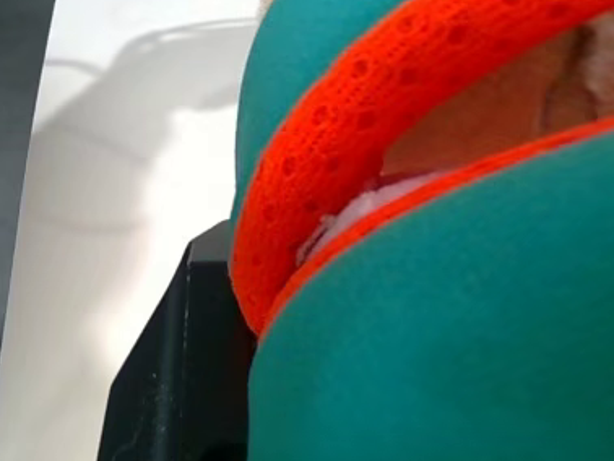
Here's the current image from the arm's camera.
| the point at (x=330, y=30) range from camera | 2.2 inches. |
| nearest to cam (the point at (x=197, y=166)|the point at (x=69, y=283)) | The point at (x=69, y=283). |
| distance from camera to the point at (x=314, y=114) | 2.2 inches. |
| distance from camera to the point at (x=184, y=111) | 15.9 inches. |
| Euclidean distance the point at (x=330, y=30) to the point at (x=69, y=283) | 11.6 inches. |
